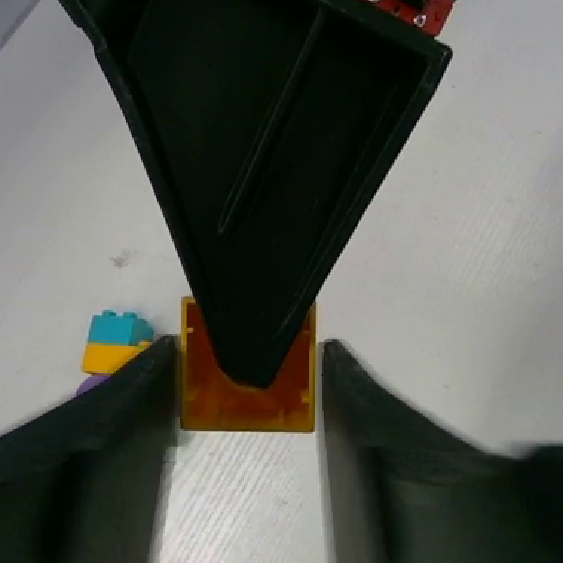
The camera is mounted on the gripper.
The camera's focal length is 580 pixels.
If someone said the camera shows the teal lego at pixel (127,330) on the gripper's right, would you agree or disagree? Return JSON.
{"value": "disagree"}
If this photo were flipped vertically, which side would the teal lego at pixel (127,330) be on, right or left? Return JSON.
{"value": "left"}
